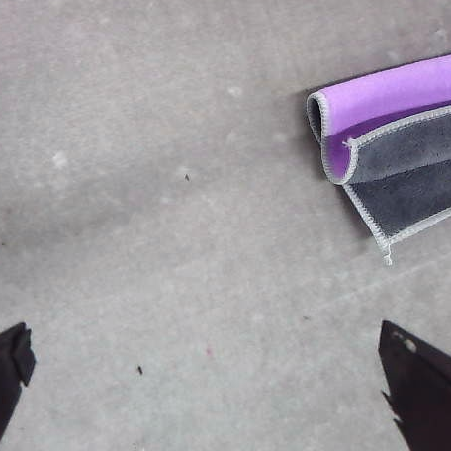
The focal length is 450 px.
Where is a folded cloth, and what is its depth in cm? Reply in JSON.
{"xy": [420, 140], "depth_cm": 30.0}
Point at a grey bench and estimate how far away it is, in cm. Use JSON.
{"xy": [123, 191], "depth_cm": 28.7}
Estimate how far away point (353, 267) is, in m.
0.311
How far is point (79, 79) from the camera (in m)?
0.291
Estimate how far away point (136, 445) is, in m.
0.270
